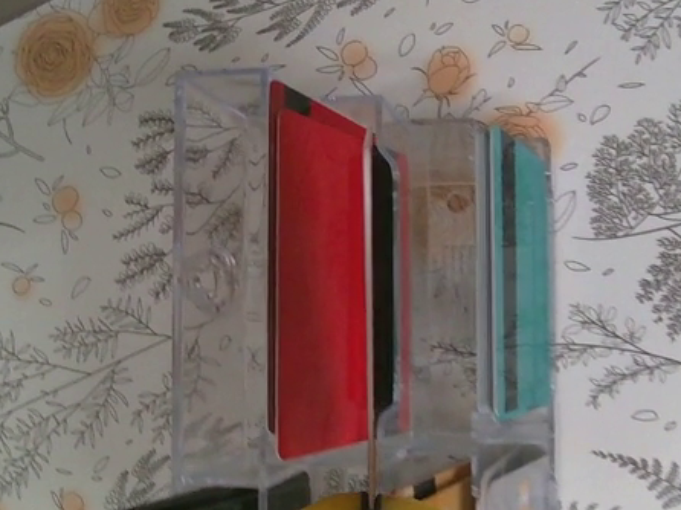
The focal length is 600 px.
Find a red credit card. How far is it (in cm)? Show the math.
Location: (318, 292)
Opposite edges: (320, 106), (320, 451)
Size in the image = 451 - 106 = 345 px
Physical size ≈ 9.0 cm
Depth = focal length * physical size / size in the image = 600 * 9.0 / 345 = 15.7 cm
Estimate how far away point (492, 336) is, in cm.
17.5
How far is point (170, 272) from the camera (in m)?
0.249
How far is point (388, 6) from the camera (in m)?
0.236
